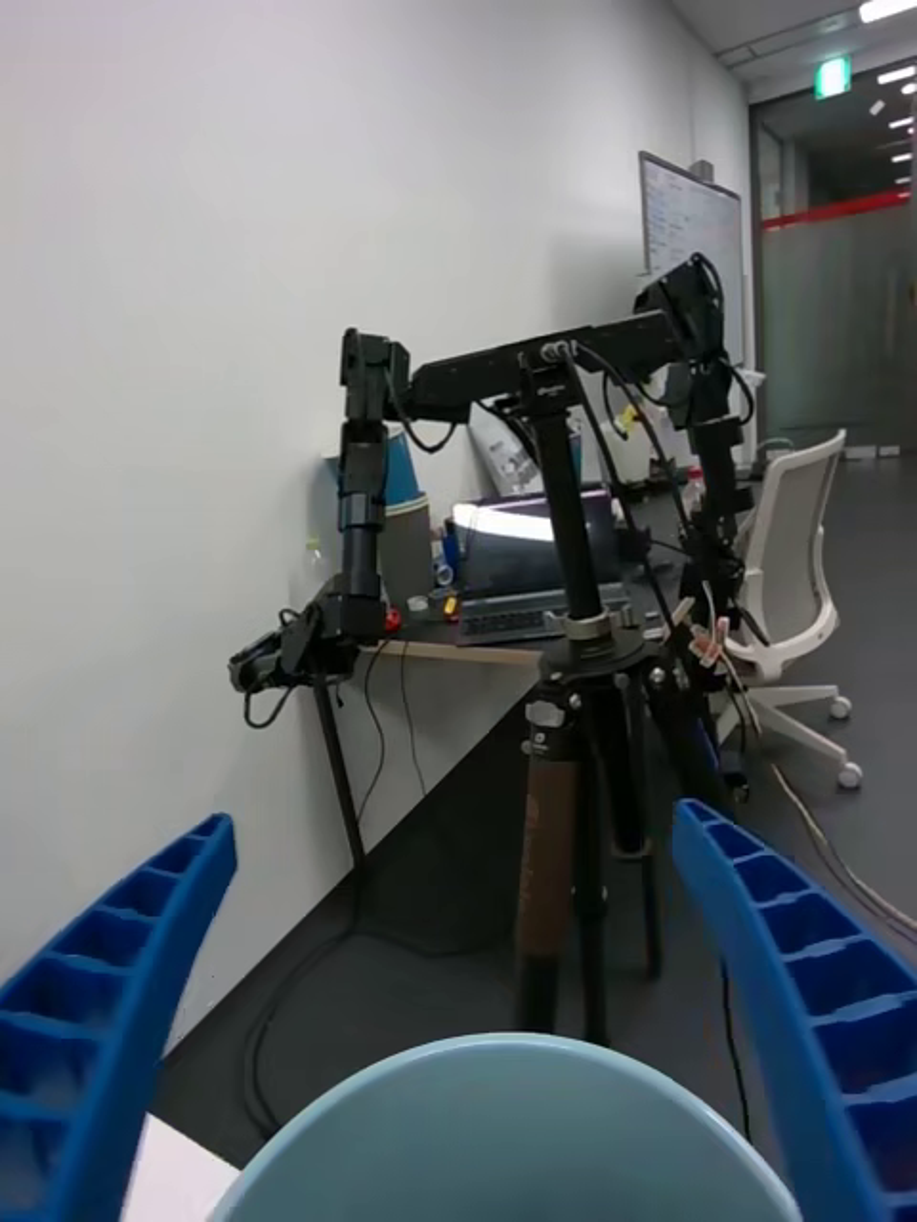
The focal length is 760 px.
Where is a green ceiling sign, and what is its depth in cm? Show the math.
Pixel: (828, 79)
Endpoints: (832, 60), (832, 96)
Size in the image = 96 - 60 = 36 px
True size ≈ 23.1 cm
Depth = focal length * true size / size in the image = 760 * 23.1 / 36 = 487.7 cm
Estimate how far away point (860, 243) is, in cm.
568.7
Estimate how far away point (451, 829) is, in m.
2.037
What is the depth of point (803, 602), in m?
2.141
